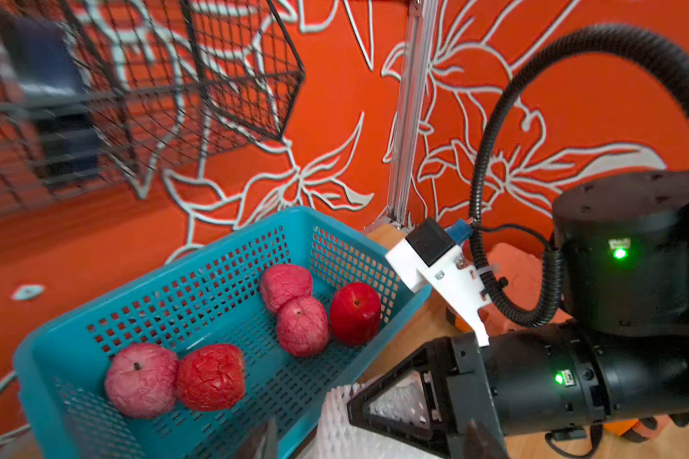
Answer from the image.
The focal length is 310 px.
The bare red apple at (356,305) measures 6.7 cm across.
